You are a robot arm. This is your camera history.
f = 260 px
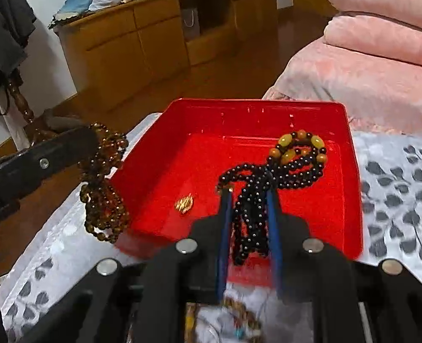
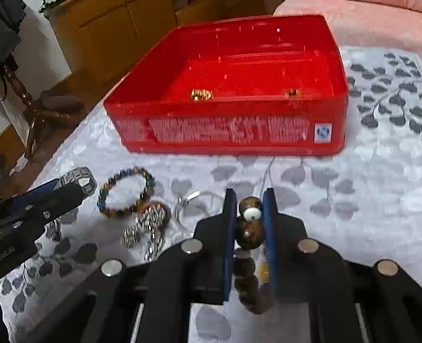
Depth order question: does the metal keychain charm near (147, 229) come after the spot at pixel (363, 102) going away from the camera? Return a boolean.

False

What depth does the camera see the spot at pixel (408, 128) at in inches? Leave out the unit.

8

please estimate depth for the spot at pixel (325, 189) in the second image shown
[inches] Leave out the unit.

8

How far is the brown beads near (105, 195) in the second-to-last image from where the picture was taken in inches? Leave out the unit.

6

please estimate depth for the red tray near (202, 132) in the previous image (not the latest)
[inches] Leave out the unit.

16

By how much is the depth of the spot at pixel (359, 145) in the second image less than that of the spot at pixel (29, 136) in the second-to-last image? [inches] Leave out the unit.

44

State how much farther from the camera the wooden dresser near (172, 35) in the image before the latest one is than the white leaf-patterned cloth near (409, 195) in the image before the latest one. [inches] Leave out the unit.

54

